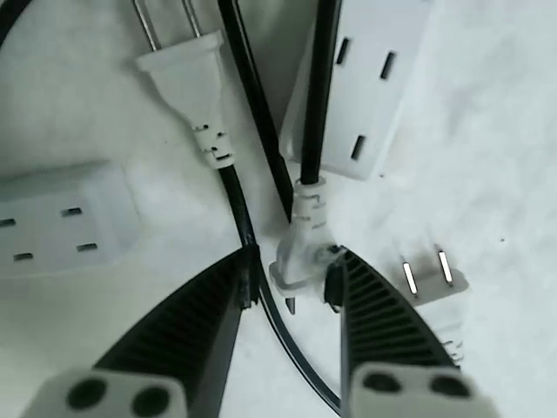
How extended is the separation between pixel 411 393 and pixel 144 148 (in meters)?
0.103

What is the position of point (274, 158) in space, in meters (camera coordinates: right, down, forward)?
(0.000, -0.015, 0.127)

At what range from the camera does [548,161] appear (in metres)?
0.130

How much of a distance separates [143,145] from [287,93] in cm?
5.0

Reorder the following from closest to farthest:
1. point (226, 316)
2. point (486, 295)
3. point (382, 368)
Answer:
point (382, 368) < point (226, 316) < point (486, 295)

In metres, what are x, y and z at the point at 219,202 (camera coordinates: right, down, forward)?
(-0.019, -0.001, 0.137)

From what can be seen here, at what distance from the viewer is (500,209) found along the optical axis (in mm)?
136

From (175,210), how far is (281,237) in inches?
1.51

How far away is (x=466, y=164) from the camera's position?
0.130 meters

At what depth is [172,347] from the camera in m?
0.089

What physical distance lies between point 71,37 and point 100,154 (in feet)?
0.117

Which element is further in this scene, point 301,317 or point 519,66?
point 301,317

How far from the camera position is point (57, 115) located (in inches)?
4.95

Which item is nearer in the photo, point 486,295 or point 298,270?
point 298,270

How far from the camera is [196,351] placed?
88 mm

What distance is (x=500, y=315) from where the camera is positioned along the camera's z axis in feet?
0.502

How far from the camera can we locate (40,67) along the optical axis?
0.120 meters
